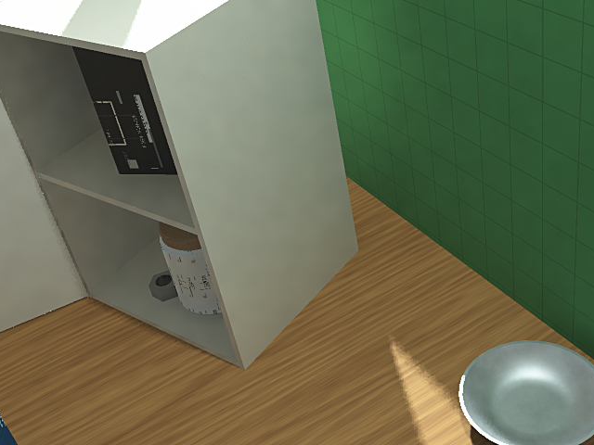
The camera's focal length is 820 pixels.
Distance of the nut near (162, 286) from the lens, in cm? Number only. 94.5
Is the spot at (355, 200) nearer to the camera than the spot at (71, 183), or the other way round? spot at (71, 183)
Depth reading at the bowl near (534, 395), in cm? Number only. 75.4
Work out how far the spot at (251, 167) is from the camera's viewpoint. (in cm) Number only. 77.6
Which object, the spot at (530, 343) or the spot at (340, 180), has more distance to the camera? spot at (340, 180)
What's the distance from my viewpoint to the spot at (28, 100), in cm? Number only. 85.2
